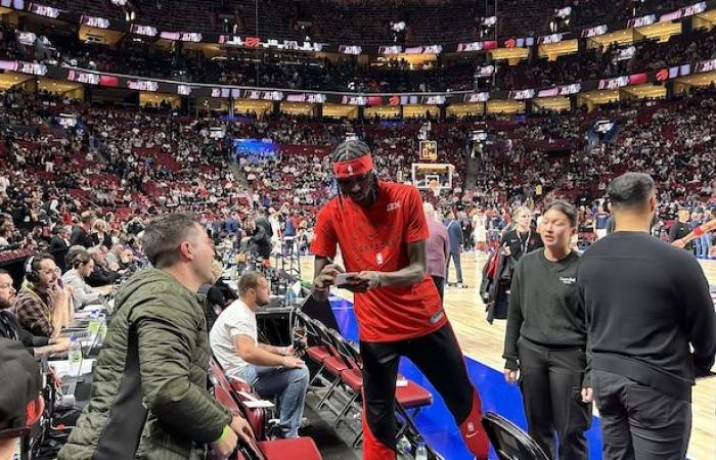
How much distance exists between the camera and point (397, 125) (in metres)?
40.9

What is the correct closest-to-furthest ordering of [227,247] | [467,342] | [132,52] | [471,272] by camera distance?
[467,342] → [227,247] → [471,272] → [132,52]

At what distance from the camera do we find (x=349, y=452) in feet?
13.9

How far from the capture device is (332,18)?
42844 millimetres

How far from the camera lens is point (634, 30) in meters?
37.6

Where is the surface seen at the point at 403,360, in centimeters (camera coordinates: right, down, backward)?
(50, 142, -646)

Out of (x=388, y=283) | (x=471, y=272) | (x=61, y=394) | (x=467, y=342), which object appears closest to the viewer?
(x=388, y=283)

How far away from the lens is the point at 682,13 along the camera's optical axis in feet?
106

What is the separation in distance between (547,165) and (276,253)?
26.4m

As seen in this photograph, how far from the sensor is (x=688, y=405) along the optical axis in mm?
2221

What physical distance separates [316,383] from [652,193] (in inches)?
167

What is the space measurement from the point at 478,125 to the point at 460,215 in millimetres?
17344

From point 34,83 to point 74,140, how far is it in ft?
26.1

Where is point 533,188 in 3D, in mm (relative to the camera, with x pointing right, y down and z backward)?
(9973, -2355, -33688)

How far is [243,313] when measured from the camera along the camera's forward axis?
4242 mm

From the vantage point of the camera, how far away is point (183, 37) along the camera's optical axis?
34906 millimetres

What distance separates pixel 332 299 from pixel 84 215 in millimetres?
4378

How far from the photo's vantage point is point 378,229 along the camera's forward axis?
2812mm

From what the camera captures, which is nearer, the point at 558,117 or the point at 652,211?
the point at 652,211

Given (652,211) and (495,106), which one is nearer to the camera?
(652,211)

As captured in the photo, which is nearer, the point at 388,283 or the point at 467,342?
the point at 388,283

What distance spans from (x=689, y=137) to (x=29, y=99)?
32560mm

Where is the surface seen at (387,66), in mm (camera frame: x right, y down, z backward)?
(2114, -11831, -42969)
